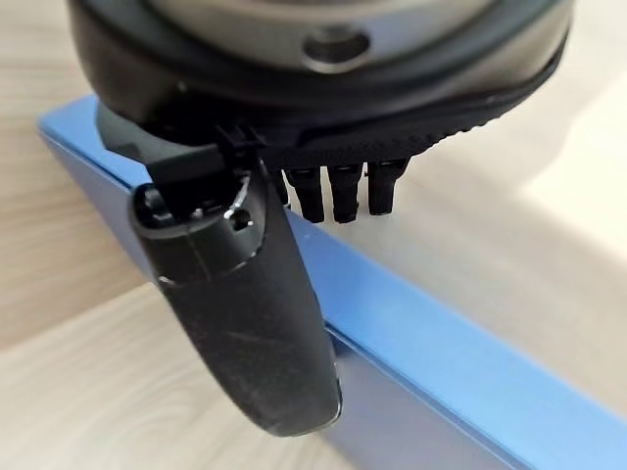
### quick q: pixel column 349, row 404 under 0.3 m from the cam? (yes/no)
Yes

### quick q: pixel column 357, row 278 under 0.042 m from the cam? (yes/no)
No

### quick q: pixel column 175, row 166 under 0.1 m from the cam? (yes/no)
Yes

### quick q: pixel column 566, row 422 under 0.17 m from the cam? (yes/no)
Yes

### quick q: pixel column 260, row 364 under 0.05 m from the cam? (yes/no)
No

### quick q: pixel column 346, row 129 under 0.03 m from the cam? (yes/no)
No

